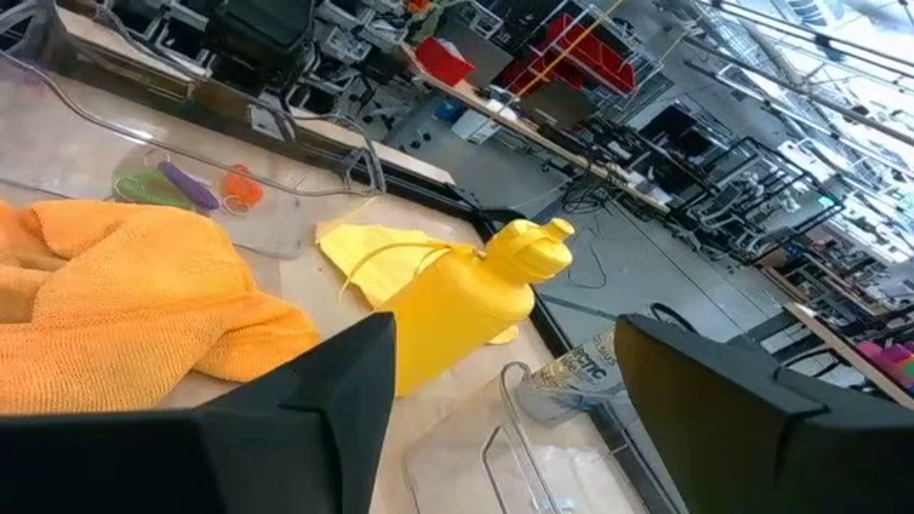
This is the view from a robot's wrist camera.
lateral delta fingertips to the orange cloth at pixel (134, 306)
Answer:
left 7.5 inches
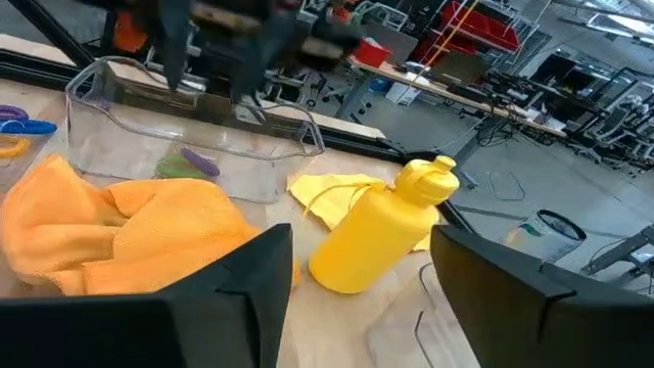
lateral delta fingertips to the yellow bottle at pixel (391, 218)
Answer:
right 1.9 inches
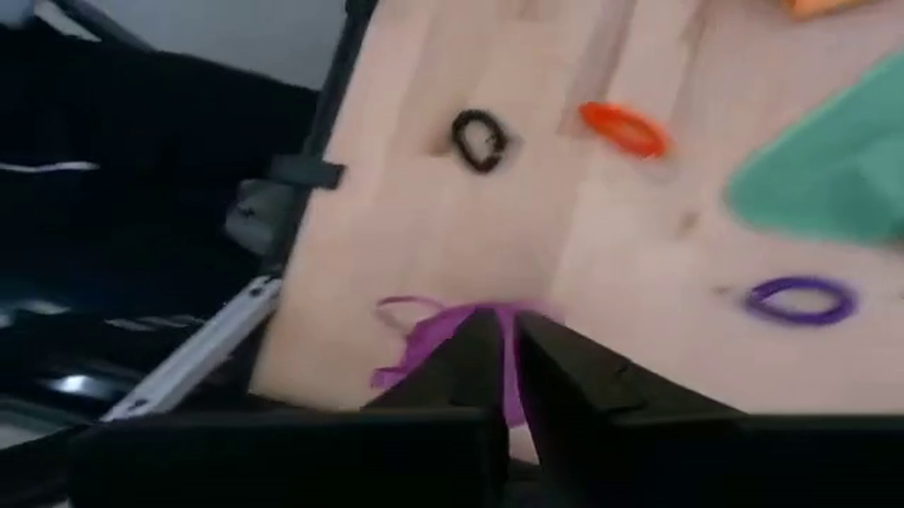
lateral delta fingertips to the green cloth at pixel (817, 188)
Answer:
right 8.7 inches
